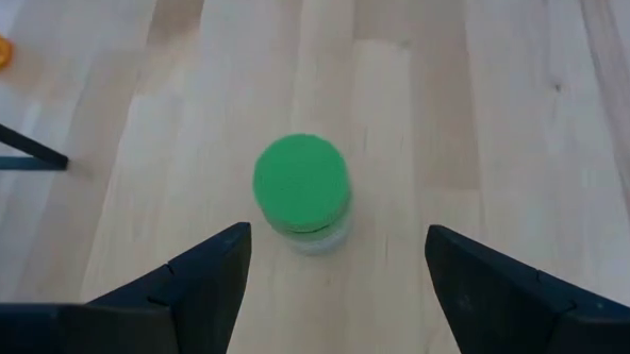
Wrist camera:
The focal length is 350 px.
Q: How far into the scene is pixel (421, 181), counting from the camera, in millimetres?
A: 256 mm.
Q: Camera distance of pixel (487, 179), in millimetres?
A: 254 mm.
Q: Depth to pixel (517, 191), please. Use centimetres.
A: 24.9 cm.
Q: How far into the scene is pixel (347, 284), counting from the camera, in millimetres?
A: 232 mm.
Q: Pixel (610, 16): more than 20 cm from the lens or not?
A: Yes.
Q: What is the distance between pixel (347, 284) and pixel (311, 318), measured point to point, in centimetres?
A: 3.3 cm.
